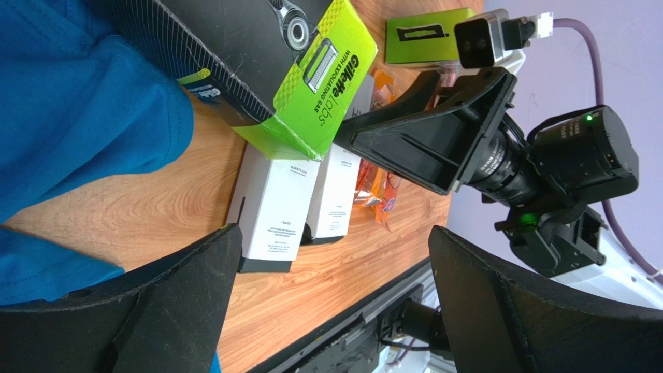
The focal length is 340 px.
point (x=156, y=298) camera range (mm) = 78
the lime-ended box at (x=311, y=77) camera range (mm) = 195
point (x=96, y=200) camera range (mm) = 182
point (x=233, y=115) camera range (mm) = 185
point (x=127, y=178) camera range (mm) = 193
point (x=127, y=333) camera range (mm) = 67
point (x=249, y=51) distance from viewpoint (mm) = 163
